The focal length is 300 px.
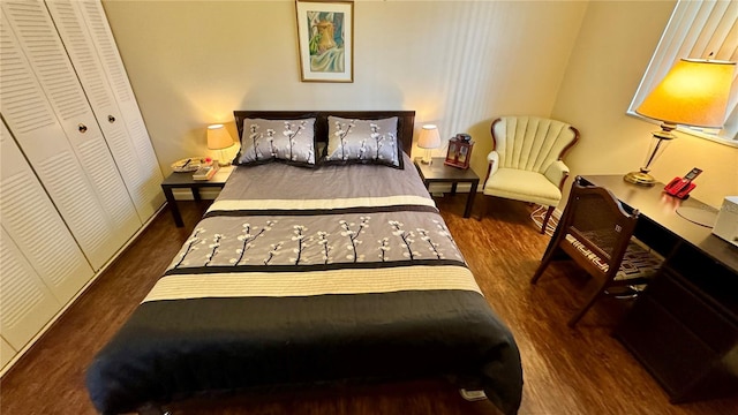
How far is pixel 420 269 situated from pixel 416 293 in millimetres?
141

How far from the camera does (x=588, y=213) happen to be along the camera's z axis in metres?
1.60

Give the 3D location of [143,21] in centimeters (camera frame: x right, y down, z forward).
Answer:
(-165, -137, 220)

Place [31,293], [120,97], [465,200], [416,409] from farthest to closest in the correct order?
[465,200] > [120,97] > [31,293] > [416,409]

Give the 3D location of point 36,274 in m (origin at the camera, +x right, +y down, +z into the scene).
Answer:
(-1.82, 0.37, 1.64)

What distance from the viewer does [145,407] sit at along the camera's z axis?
114 centimetres

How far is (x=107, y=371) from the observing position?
1019 mm

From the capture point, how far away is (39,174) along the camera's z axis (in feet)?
5.47

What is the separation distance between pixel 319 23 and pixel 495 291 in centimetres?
235

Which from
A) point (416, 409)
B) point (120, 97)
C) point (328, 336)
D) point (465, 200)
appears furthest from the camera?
point (465, 200)

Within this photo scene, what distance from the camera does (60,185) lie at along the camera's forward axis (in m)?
1.78

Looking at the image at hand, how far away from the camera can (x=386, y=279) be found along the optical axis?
4.25ft

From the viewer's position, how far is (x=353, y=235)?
1554 mm

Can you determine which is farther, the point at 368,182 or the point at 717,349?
the point at 368,182

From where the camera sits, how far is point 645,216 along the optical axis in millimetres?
1505

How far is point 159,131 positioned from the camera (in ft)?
8.54

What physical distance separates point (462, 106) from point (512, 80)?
47 centimetres

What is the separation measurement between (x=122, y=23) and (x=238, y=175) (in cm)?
140

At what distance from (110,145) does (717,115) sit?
11.8 ft

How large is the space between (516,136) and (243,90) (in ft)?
7.98

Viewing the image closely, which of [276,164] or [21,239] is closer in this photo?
[21,239]

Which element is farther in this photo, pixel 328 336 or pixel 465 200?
pixel 465 200

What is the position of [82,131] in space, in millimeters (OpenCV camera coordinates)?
(-1857, -490, 1940)
